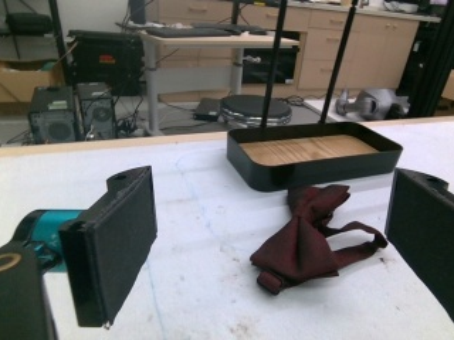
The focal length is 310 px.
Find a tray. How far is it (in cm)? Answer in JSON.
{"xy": [311, 166], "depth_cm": 31.4}
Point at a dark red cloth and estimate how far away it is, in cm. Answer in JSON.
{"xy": [294, 258], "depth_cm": 21.3}
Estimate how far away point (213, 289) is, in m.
0.201
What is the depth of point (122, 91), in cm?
259.9
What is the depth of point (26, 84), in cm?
199.7
